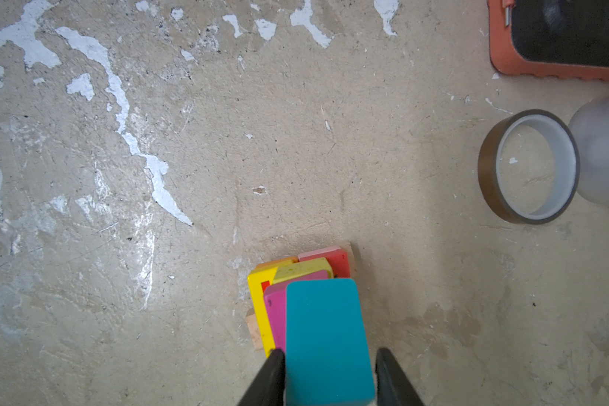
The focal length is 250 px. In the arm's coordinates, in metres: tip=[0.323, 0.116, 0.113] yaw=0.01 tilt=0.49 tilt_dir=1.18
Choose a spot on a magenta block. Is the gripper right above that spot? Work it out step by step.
Magenta block: pixel (276, 316)
Where the gripper would land: (326, 365)
Error right in the image ≈ -0.018 m
Error up in the image ≈ 0.013 m
Image right, in the arm's axes = (cos(yaw), sin(yaw)) = (cos(0.01), sin(0.01)) = (1.000, 0.010)
Image up, in the arm's axes = (-sin(yaw), cos(yaw)) = (-0.010, 1.000)
Move = error right × image right + error up × image up = -0.018 × (1.000, 0.010) + 0.013 × (-0.010, 1.000) = (-0.018, 0.013) m
New position = tip + move = (0.323, 0.116) + (-0.018, 0.013) = (0.305, 0.129) m
Distance to move = √((-0.018)² + 0.013²) = 0.022 m
Lined up (within 0.02 m)? 0.022 ≥ 0.02, so no
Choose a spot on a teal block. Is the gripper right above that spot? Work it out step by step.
Teal block: pixel (323, 316)
Where the gripper would land: (326, 365)
Error right in the image ≈ -0.001 m
Error up in the image ≈ 0.017 m
Image right, in the arm's axes = (cos(yaw), sin(yaw)) = (cos(0.01), sin(0.01)) = (1.000, 0.010)
Image up, in the arm's axes = (-sin(yaw), cos(yaw)) = (-0.010, 1.000)
Move = error right × image right + error up × image up = -0.001 × (1.000, 0.010) + 0.017 × (-0.010, 1.000) = (-0.001, 0.017) m
New position = tip + move = (0.323, 0.116) + (-0.001, 0.017) = (0.322, 0.133) m
Distance to move = √((-0.001)² + 0.017²) = 0.017 m
Lined up (within 0.02 m)? 0.017 < 0.02, so yes
